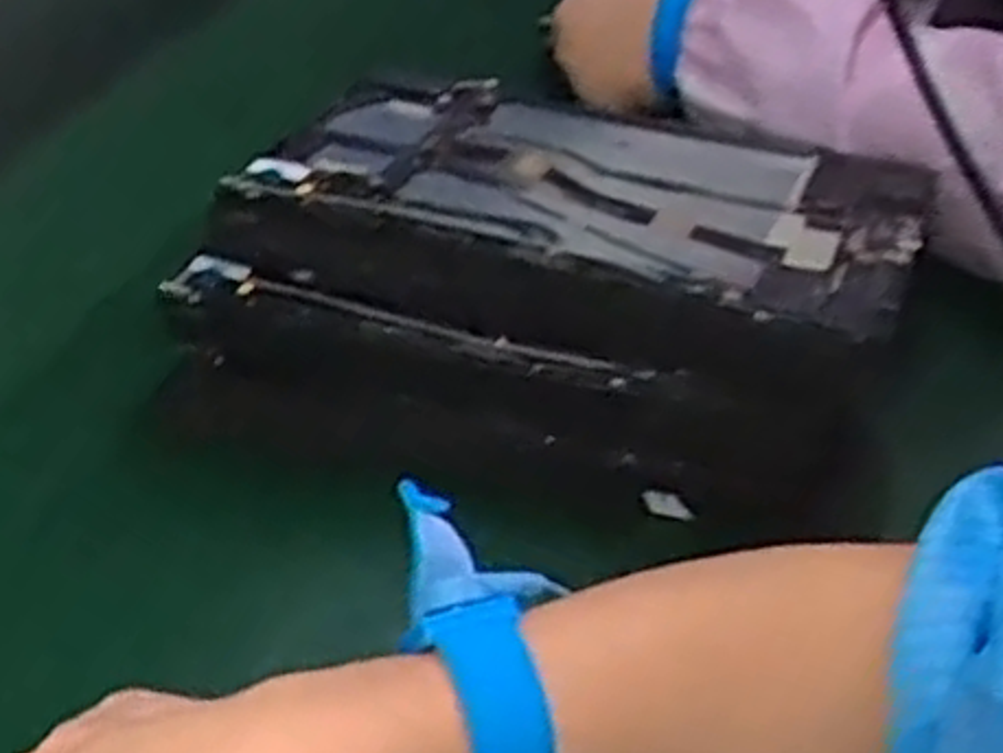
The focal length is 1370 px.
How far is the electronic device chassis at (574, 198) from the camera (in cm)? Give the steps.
Edges: (230, 174), (900, 309)
Actual size ≈ 26.1 cm
Apparent size = √((900 − 230)² + (309 − 174)²) = 683 px
Depth = focal length × actual size / apparent size = 1370 × 26.1 / 683 = 52.4 cm
